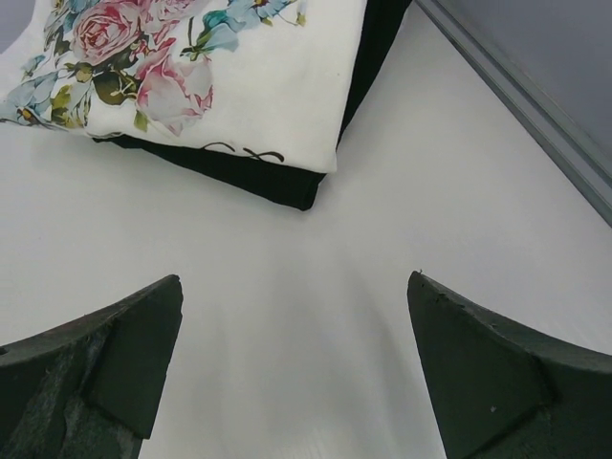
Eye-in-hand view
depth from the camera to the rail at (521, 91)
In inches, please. Approx. 10.9in
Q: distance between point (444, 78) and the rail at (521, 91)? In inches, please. Approx. 2.2in
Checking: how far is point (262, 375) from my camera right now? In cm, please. Approx. 22.5cm
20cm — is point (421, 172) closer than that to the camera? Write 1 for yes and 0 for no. 0
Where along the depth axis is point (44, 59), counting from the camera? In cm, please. Approx. 27.0cm
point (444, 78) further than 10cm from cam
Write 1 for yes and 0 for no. 1
